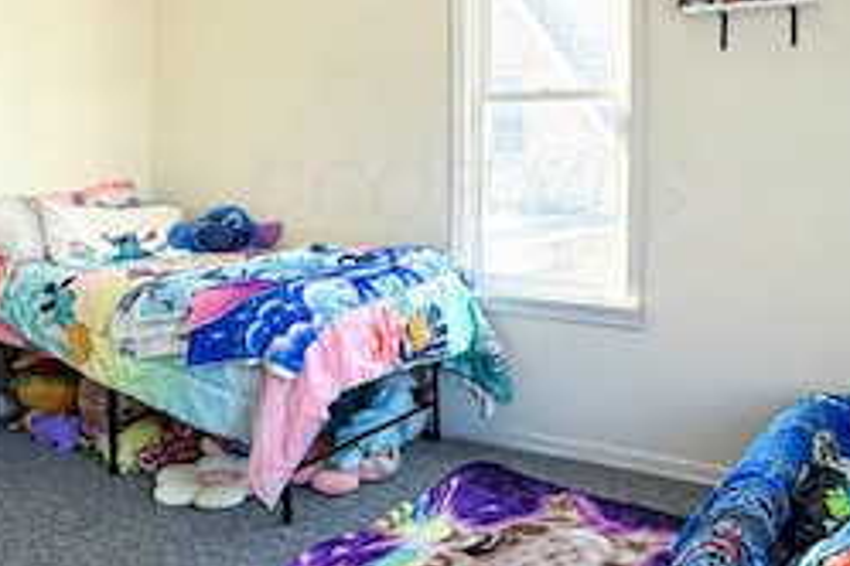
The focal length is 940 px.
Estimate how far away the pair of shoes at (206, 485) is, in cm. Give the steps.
Opposite edges: (153, 482), (249, 482)
True span ≈ 34.1 cm
Apparent span = 249 - 153 = 96 px
Depth = focal length · true span / apparent span = 940 · 34.1 / 96 = 333.9 cm
